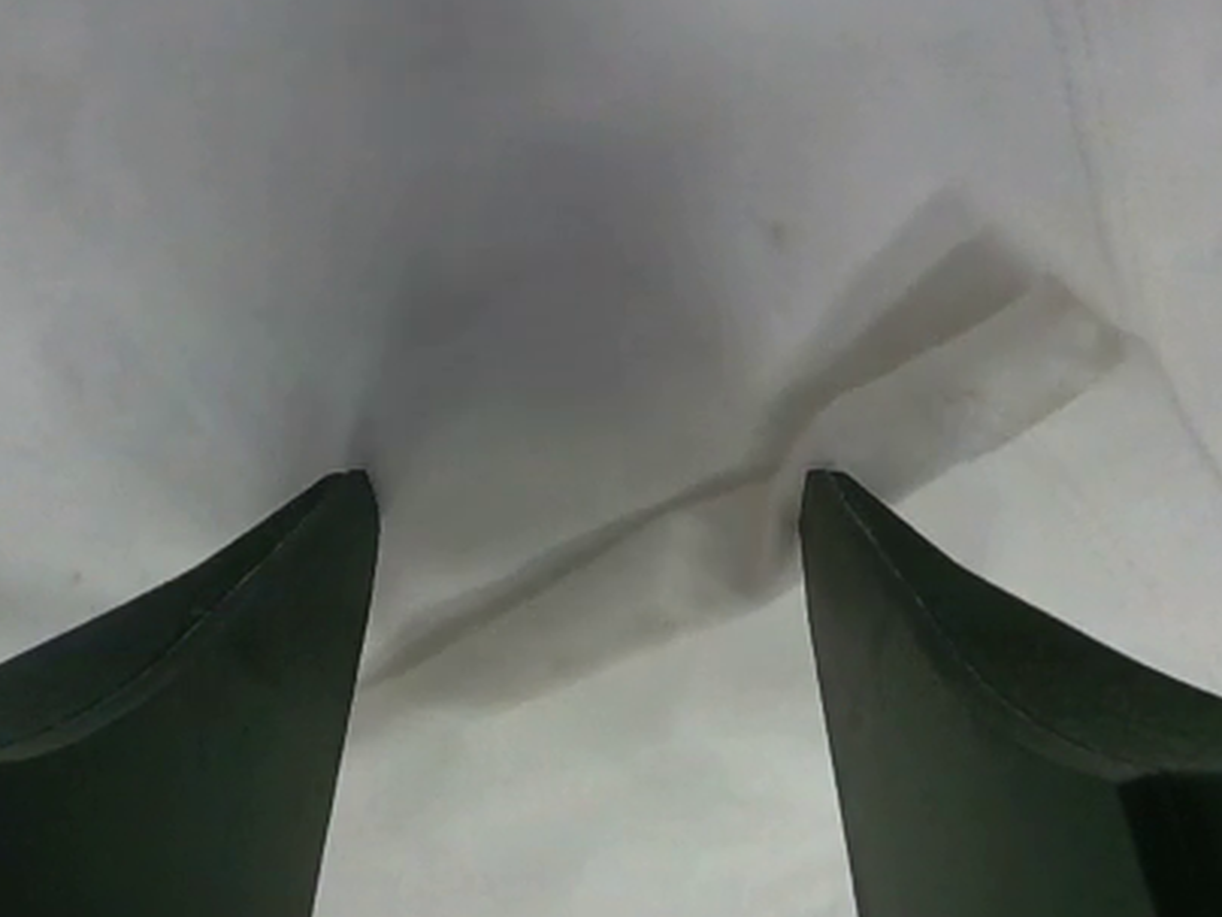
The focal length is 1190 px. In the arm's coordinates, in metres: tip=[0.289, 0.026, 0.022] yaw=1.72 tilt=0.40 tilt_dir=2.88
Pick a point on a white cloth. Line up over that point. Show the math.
White cloth: pixel (585, 74)
Going straight down, the gripper lands at: (574, 466)
Gap right in the picture ≈ 0.003 m
Gap up in the picture ≈ 0.052 m
Picture right, in the arm's axes = (cos(yaw), sin(yaw)) = (cos(1.72), sin(1.72)) = (-0.149, 0.989)
Picture up, in the arm's axes = (-sin(yaw), cos(yaw)) = (-0.989, -0.149)
Move = gap right * picture right + gap up * picture up = 0.003 * (-0.149, 0.989) + 0.052 * (-0.989, -0.149) = (-0.052, -0.005) m
Goal = tip + move = (0.289, 0.026) + (-0.052, -0.005) = (0.237, 0.021) m
Length of the move = sqrt((-0.052)^2 + (-0.005)^2) = 0.052 m
Lined up before the move (within 0.02 m)? 0.052 >= 0.02, so no
